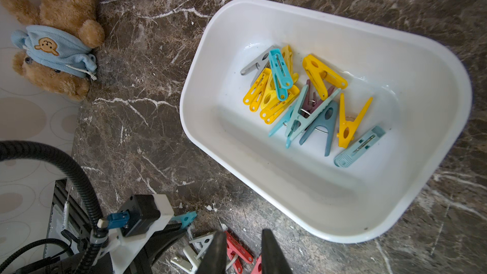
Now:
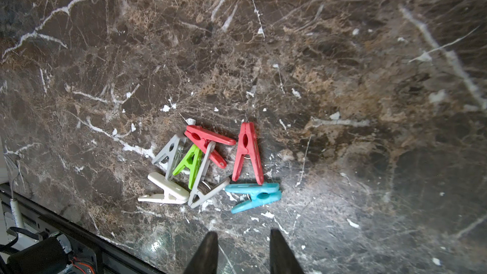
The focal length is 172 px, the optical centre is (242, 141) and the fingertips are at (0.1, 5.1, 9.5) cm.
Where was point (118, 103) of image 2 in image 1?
[175, 183]
